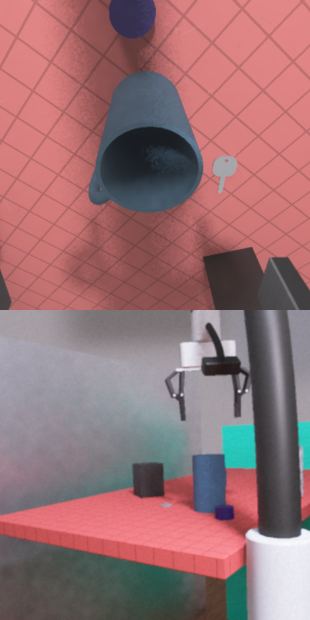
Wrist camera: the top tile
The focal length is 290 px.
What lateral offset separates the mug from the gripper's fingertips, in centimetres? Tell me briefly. For the mug: 1.3 cm to the right.
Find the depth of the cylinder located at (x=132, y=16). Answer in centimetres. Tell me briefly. 21.8 cm, roughly.
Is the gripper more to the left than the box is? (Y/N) Y
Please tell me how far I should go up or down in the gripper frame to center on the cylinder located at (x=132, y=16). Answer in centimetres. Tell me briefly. Estimate: 8.6 cm up.
